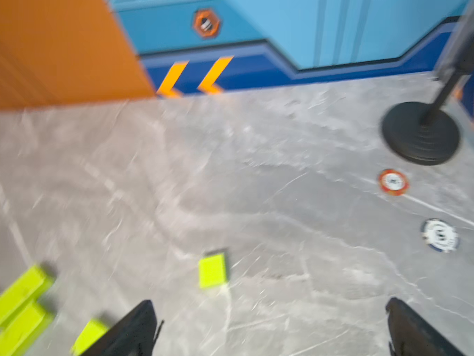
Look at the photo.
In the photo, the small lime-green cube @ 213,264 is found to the left of the gripper.
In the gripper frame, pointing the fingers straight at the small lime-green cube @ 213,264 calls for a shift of 2.8 inches left and 4.8 inches down.
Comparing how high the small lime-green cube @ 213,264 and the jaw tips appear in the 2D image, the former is higher.
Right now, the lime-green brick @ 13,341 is 13.6 inches from the gripper tips.
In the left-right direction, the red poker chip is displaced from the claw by 6.9 inches right.
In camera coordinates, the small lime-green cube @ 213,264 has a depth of 11.0 inches.
